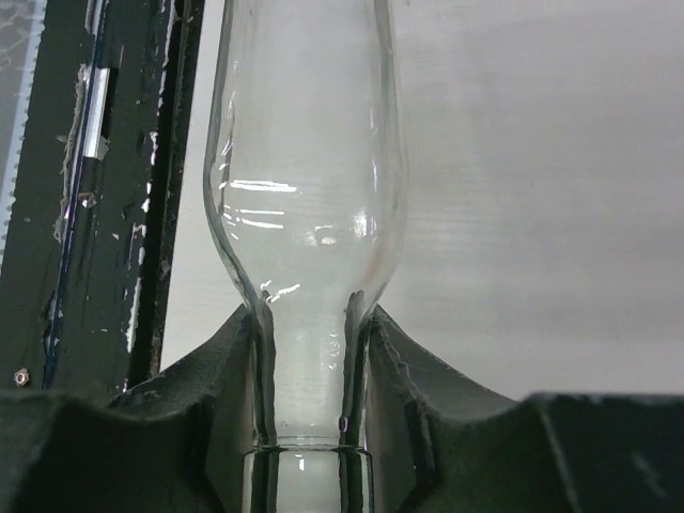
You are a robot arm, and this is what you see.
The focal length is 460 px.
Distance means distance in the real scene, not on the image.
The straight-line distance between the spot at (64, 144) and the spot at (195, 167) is 10.7 centimeters.
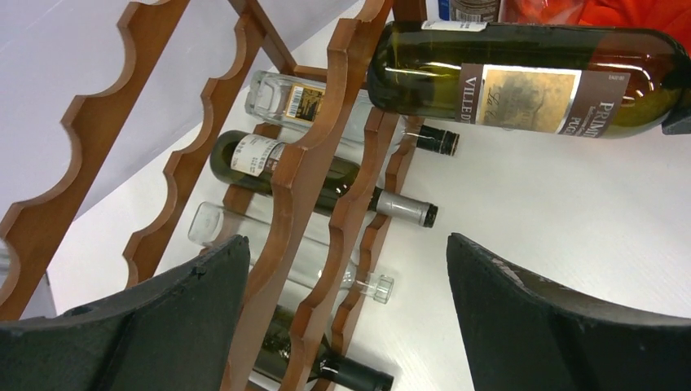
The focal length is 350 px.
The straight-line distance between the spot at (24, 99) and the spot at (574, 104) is 60.7 centimeters.
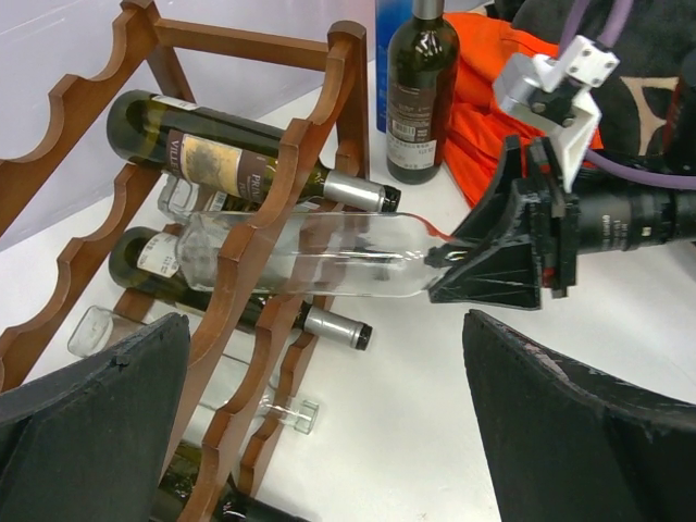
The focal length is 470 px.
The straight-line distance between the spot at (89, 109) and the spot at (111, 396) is 38.2 centimeters.
